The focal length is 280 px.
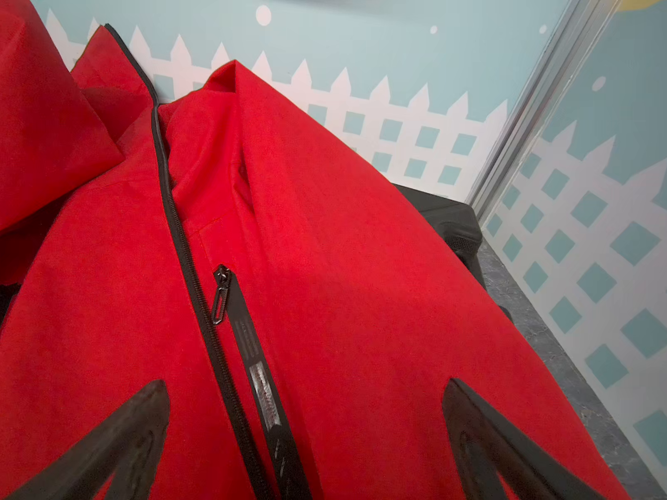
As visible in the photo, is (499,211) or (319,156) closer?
(319,156)

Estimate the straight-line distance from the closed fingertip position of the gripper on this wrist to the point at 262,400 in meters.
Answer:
0.089

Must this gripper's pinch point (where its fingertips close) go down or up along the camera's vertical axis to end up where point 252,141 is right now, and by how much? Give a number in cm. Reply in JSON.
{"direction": "up", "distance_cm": 11.0}

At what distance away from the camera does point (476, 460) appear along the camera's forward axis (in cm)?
8.7

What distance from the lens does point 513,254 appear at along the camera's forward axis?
0.444 meters

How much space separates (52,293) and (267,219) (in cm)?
14.6

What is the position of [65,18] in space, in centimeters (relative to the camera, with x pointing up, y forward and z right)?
(31.0, 35.6, -38.6)

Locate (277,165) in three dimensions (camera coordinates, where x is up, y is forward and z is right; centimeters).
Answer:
(4.7, 16.1, -3.3)

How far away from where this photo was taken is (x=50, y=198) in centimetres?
20.2

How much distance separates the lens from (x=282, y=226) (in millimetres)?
149

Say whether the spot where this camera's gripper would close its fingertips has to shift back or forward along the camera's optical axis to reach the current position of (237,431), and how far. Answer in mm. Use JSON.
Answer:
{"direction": "forward", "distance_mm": 60}

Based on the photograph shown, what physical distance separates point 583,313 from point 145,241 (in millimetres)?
436

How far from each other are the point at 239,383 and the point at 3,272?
0.716 feet

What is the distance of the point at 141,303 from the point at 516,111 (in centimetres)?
53.1

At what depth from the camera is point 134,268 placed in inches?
7.23

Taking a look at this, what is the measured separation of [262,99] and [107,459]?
0.594ft

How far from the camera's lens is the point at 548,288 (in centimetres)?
37.9

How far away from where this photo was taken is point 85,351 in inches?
5.97

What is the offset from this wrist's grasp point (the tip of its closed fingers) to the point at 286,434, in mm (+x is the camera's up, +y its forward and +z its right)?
(-51, 66, -19)

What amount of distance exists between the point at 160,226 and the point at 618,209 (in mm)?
436

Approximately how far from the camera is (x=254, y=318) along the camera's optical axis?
0.619ft

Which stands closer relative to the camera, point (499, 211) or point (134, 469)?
point (134, 469)

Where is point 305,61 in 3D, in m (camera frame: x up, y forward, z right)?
(0.260, 0.405, -0.043)

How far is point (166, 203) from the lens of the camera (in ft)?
0.679

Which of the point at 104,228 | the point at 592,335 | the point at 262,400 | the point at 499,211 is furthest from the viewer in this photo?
the point at 499,211

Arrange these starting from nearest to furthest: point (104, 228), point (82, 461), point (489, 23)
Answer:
1. point (82, 461)
2. point (104, 228)
3. point (489, 23)

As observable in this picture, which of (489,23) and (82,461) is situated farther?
(489,23)
